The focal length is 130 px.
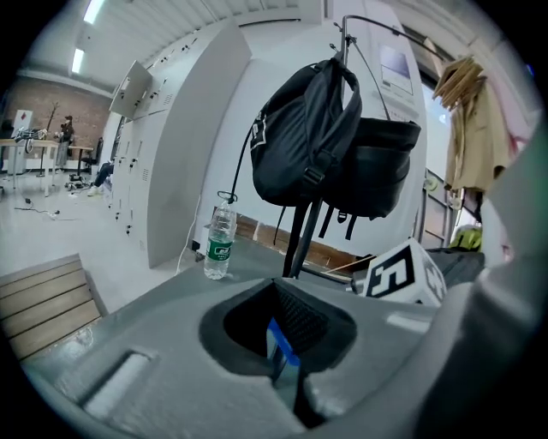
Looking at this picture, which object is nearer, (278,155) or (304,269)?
(278,155)

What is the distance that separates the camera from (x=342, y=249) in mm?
782

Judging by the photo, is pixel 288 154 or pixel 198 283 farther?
pixel 198 283

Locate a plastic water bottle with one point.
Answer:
[219, 242]

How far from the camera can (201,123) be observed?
0.672 m

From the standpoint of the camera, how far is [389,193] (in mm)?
234

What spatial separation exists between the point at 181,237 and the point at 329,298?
1071 mm

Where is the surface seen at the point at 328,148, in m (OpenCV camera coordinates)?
(0.086, -0.110, 0.181)

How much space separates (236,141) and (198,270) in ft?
2.802

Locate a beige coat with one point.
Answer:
(469, 129)

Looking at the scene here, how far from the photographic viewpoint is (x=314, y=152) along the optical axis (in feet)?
0.633

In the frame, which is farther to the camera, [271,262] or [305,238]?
[271,262]

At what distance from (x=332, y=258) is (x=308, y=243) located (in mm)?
607

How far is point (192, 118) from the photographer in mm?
593

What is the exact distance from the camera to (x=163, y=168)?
56.6 centimetres

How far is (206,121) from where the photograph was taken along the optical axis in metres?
0.701

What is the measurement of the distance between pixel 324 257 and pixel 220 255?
0.659m

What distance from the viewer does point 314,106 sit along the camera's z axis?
0.223 metres

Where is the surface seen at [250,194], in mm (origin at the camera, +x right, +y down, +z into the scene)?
(-162, -164, 866)
